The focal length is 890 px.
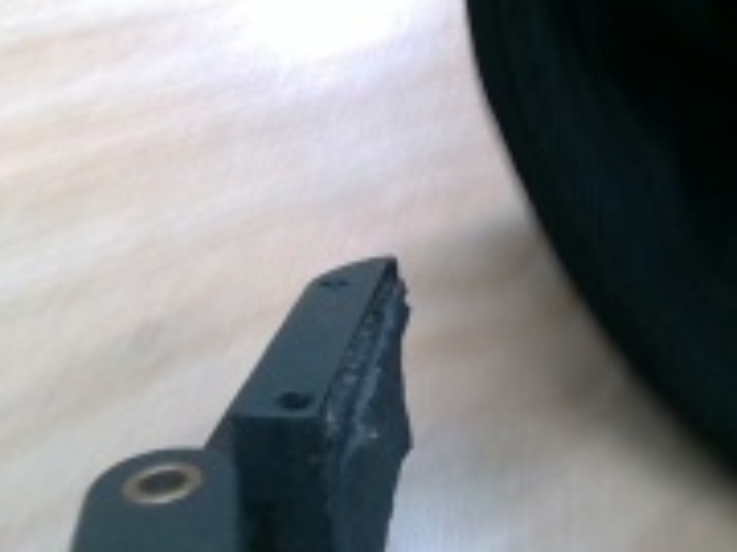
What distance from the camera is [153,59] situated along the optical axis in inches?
6.89

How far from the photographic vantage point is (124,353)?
13.9 centimetres

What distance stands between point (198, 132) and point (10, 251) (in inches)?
1.50

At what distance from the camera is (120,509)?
67 millimetres

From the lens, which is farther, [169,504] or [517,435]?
[517,435]

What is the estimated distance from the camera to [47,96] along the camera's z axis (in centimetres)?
16.8

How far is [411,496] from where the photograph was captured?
0.129m

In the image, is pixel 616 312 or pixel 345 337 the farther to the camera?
pixel 616 312

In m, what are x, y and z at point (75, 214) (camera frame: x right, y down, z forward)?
(-0.047, -0.010, 0.153)

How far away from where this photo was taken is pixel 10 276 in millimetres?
145

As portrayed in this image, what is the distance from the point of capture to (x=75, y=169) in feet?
0.520

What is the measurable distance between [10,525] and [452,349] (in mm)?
67

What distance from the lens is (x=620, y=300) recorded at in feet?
0.450

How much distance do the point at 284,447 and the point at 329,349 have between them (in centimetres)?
1.3

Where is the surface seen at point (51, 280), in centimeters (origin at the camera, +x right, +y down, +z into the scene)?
(-4.8, 0.1, 14.5)

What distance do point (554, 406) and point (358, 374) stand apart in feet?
0.210

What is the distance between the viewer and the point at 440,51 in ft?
0.606

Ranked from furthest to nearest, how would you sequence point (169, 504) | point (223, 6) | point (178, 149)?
point (223, 6), point (178, 149), point (169, 504)

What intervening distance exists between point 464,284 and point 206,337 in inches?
1.69

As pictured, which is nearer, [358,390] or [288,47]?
[358,390]

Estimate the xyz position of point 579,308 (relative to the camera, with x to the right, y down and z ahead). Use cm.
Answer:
(3.7, 0.6, 15.1)

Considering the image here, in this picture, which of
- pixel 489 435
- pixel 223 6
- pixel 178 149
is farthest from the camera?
pixel 223 6

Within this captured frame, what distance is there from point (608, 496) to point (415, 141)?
0.076m
